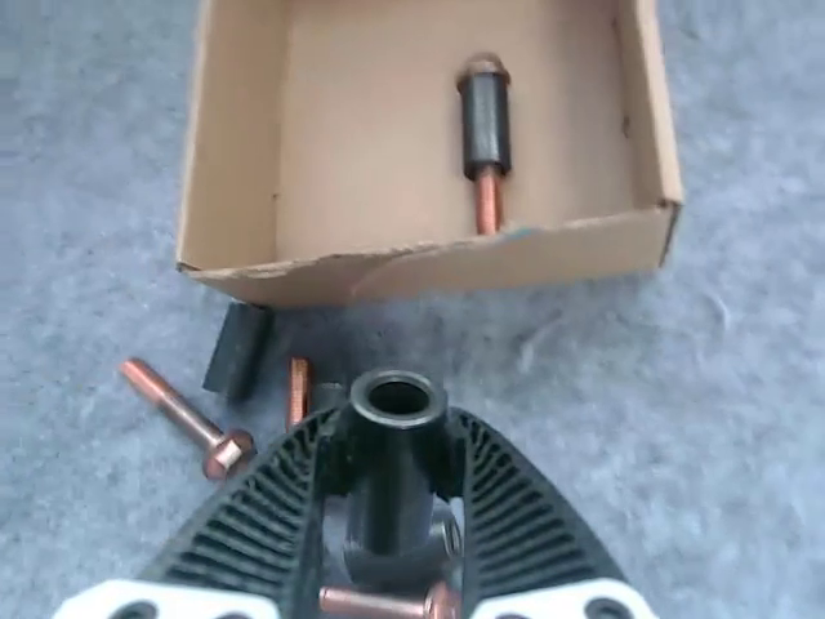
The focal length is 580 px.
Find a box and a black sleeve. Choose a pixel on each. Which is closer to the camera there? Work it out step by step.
Box: at (426, 266), depth ≈ 18.3 cm
Black sleeve: at (391, 464), depth ≈ 10.3 cm
Comparison: 10.3 < 18.3
Closer to the camera: black sleeve
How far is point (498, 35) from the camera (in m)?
0.235
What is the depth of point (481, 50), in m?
0.235
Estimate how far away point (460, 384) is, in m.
0.203
